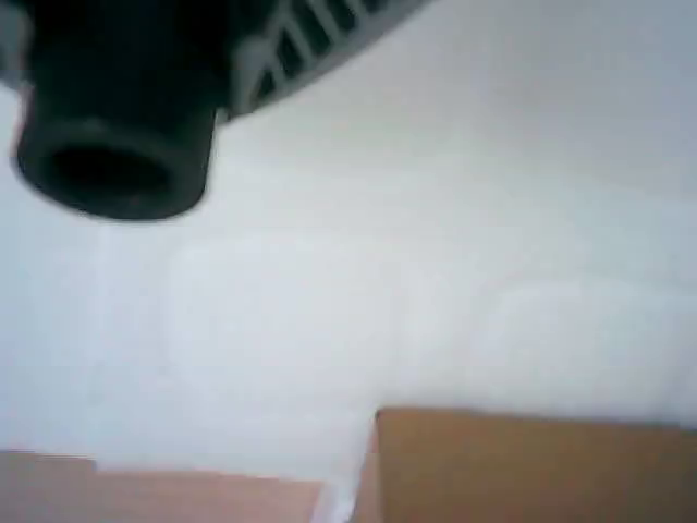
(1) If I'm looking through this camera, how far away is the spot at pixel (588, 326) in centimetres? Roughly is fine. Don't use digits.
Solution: Seventeen centimetres.
